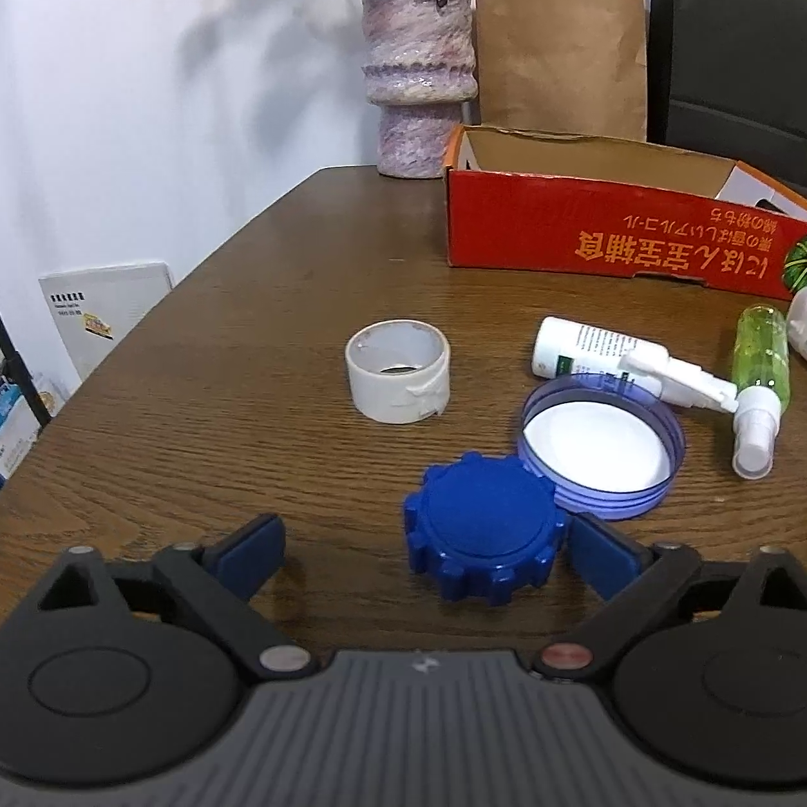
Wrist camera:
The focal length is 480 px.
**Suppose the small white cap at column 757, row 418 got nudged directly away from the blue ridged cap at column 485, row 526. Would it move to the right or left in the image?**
Right

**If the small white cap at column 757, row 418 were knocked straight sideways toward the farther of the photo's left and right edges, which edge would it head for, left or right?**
Left

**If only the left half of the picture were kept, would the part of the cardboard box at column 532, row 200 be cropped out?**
Yes

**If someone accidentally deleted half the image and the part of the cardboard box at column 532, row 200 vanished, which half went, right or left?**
Right

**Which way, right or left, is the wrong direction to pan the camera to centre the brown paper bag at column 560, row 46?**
Left

